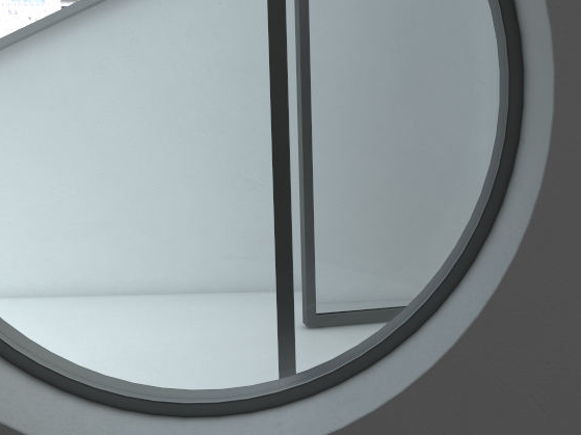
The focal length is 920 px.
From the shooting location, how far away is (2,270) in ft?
70.7

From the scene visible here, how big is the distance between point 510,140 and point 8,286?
2082cm

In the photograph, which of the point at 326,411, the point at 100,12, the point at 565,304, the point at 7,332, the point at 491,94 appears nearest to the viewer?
the point at 565,304

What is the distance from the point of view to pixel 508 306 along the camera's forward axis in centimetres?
180

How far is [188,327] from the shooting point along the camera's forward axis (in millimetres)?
21314

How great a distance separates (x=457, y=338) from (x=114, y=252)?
2070 centimetres

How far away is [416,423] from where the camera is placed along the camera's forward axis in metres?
1.83

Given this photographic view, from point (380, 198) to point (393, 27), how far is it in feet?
29.2

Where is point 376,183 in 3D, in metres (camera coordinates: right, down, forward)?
(4.58, -1.81, 48.72)

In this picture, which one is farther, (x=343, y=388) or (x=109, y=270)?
(x=109, y=270)

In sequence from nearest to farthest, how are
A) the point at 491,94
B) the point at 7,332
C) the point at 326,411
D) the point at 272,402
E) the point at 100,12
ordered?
the point at 326,411 < the point at 272,402 < the point at 7,332 < the point at 100,12 < the point at 491,94

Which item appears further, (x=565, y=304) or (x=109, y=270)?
(x=109, y=270)

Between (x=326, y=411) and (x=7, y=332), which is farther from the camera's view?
(x=7, y=332)

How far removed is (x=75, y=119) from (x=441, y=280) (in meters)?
20.6

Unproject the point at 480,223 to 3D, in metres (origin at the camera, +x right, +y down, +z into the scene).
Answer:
(0.42, 0.01, 2.04)

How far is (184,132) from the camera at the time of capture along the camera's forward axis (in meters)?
22.2

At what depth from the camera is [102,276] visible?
21933 mm

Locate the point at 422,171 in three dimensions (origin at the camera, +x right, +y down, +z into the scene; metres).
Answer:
(6.97, -2.41, 48.44)

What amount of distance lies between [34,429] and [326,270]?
1850 inches

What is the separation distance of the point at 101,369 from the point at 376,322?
19.4 meters

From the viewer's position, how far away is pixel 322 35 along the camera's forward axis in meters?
48.2

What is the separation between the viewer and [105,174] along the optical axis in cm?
2200

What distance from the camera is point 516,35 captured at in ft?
6.53
